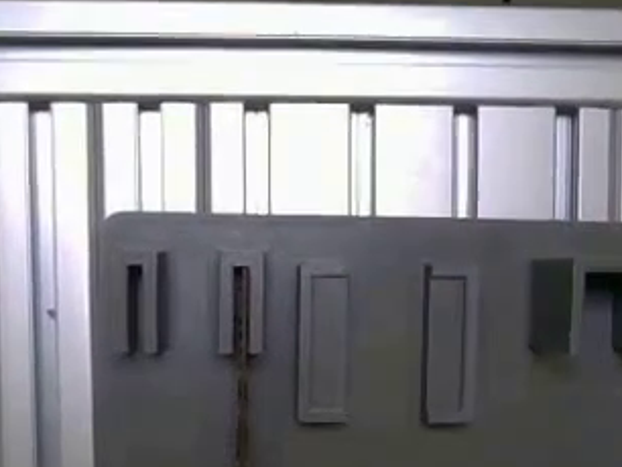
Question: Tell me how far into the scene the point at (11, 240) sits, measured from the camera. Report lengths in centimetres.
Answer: 29.4 centimetres.

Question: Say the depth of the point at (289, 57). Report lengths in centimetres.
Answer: 30.8 centimetres.

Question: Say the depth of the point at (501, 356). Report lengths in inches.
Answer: 11.8 inches.

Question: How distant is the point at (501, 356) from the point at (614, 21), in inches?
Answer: 5.3 inches.

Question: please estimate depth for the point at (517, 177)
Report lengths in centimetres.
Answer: 31.1 centimetres.

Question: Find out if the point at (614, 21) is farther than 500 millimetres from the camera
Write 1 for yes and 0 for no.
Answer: 0

